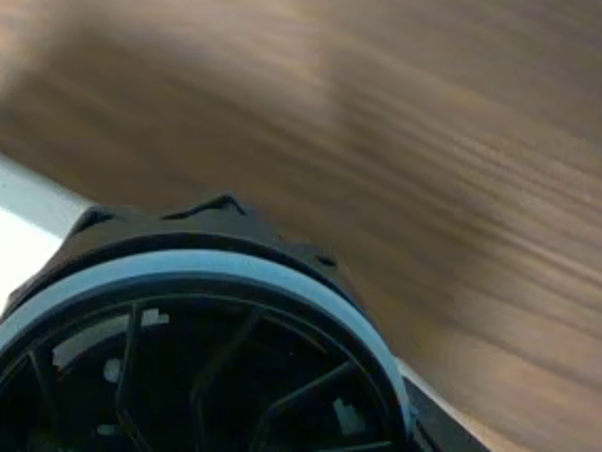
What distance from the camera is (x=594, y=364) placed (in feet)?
0.93

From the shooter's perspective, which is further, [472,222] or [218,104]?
[472,222]

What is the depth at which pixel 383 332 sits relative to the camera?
26.9cm

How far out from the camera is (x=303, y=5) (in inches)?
9.93

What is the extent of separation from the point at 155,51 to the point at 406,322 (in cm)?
13.7

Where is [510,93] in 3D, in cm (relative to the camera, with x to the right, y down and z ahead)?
(7.6, -5.0, 26.8)

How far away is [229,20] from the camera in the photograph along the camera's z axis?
9.76 inches

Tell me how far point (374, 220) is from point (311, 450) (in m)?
0.19

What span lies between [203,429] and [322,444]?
0.01 meters

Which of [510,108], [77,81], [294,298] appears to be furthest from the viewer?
[510,108]

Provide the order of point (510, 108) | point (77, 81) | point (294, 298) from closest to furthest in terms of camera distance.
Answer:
point (294, 298), point (77, 81), point (510, 108)

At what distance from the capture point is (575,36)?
0.888 ft

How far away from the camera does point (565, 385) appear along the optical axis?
28.2 centimetres

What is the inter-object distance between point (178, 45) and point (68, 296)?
18.8 centimetres

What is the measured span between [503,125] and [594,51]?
0.04 m

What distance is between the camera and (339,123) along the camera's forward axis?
25.9cm

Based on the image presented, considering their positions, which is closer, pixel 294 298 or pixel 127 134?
pixel 294 298

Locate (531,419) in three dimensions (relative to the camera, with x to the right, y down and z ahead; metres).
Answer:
(0.084, 0.072, 0.281)

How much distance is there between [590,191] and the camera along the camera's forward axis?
27.7 centimetres

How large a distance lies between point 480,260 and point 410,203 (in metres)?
0.03

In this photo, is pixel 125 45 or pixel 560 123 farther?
pixel 560 123

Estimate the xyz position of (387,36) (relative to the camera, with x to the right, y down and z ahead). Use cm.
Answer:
(3.1, -7.0, 25.9)

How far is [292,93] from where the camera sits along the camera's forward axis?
0.835ft
